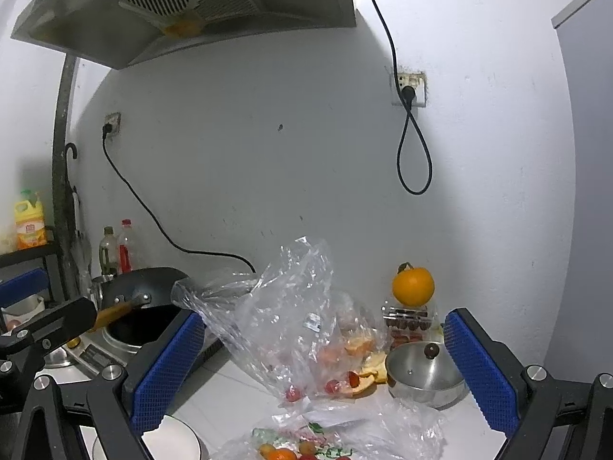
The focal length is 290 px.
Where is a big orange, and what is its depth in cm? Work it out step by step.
Location: (413, 286)
Edges: (406, 306), (420, 267)
Size in pixels = sqrt((420 - 406)^2 + (306 - 267)^2) = 41 px
Actual size: about 9.2 cm
Distance from the camera = focal length * actual size / size in pixels = 290 * 9.2 / 41 = 65.1 cm
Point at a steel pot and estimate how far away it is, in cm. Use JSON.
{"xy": [423, 372], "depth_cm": 45.3}
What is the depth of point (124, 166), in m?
0.850
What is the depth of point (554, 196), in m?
0.638
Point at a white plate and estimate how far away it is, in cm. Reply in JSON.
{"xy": [169, 451], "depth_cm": 29.9}
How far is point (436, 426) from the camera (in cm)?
29.4
